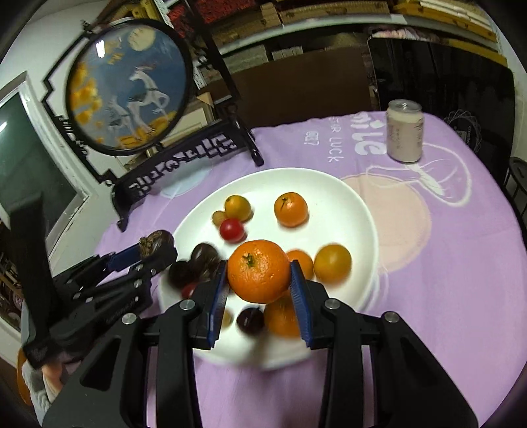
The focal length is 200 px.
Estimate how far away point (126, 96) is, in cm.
28.8
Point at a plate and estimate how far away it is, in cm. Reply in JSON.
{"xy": [346, 204], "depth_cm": 21.8}
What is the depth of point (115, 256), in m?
0.164
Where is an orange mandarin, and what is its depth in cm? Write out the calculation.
Position in the image: (259, 270)
Edges: (227, 273), (290, 271)
Span in pixels = sqrt((290 - 227)**2 + (273 - 271)**2) = 63 px
Real span ~ 3.5 cm
Depth = focal length * real span / span in pixels = 200 * 3.5 / 63 = 11.1 cm
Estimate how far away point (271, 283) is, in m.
0.102
